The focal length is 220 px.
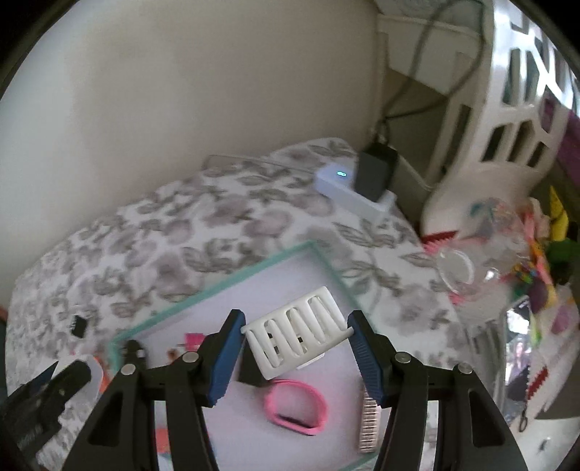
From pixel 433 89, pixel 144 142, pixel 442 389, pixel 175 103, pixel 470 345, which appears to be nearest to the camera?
pixel 442 389

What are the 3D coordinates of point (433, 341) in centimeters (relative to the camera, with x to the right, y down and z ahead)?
(15.8, 9.7, 20.3)

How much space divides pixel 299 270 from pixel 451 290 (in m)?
0.199

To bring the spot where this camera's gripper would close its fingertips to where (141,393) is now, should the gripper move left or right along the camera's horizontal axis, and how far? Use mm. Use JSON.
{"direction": "left", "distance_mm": 54}

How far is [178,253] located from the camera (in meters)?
0.289

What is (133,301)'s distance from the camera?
25.6cm

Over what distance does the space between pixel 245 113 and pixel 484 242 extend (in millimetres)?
476

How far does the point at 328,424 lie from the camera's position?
0.560 ft

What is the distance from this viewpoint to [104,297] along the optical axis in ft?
0.860

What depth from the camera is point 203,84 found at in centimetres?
27.8

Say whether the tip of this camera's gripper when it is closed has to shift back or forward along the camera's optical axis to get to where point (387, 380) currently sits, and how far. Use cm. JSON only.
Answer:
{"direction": "back", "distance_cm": 6.5}

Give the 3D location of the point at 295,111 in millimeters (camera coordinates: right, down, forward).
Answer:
(4, -283, 374)

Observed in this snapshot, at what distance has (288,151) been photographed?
0.392 metres

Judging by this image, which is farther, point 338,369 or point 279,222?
point 279,222

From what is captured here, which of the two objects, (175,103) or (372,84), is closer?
(175,103)

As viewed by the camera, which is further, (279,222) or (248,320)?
(279,222)

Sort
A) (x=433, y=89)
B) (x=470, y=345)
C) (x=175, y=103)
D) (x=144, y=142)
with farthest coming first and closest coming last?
(x=144, y=142), (x=175, y=103), (x=433, y=89), (x=470, y=345)

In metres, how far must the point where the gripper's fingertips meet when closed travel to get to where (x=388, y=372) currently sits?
0.071

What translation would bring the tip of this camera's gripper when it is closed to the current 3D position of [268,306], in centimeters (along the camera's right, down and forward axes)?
(-2.9, 2.0, 11.2)

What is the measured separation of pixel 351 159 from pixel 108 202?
1.773 feet

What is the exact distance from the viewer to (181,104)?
11.57 inches

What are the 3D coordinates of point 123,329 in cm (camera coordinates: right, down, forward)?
(-24.2, 10.5, 23.5)

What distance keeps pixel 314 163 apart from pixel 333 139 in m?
0.091

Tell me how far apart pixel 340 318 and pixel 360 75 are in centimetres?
46.6

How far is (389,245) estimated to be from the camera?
0.896 ft

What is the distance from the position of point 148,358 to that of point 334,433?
0.230 meters

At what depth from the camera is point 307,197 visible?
0.324 meters
